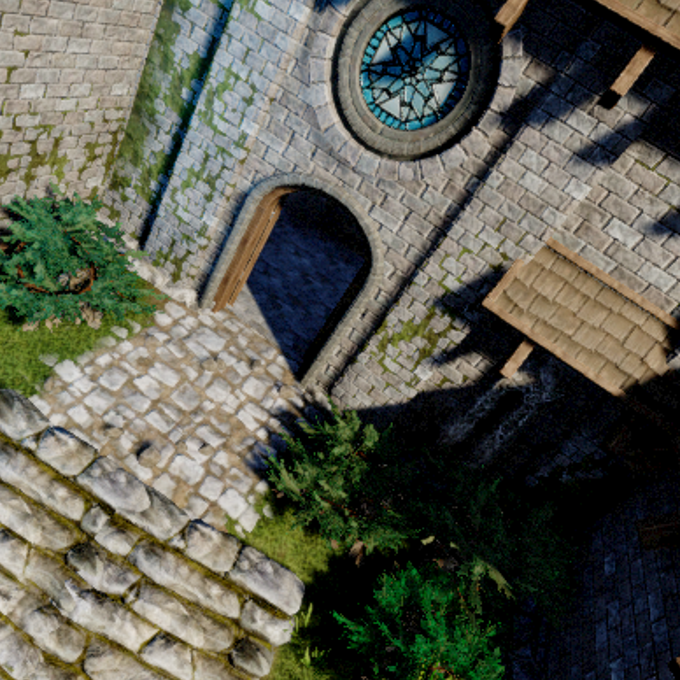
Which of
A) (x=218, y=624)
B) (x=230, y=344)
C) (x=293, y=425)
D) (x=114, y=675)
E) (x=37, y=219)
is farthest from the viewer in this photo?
(x=230, y=344)

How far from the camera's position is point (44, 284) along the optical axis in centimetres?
667

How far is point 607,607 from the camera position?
267 inches

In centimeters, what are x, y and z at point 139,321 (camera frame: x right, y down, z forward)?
(-305, -27, 816)

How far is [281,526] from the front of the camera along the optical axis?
6989 millimetres

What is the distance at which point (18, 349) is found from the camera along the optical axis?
6.91 metres

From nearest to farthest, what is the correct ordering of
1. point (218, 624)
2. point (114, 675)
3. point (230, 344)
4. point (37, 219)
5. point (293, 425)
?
point (114, 675), point (218, 624), point (37, 219), point (293, 425), point (230, 344)

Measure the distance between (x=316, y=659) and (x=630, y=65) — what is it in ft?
23.0

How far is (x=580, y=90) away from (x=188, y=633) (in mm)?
7166

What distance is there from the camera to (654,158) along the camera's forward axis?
21.2 ft

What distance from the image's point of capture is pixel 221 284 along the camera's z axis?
8.90 meters

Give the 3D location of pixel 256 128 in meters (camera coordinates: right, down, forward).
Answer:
(-1.16, -2.84, 7.57)

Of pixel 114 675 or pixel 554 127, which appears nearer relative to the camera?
pixel 114 675

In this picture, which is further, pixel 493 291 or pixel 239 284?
pixel 239 284

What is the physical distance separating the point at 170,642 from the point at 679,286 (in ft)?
22.8

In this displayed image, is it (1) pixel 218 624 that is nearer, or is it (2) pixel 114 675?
(2) pixel 114 675

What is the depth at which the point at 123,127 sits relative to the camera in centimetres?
839

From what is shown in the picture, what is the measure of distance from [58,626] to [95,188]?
21.0 ft

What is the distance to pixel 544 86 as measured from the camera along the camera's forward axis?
6431mm

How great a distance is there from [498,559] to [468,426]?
197cm

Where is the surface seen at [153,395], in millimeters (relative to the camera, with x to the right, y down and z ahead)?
(-2582, 763, 7432)

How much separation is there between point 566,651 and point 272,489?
392 cm

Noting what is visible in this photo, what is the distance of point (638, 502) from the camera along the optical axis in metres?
7.70
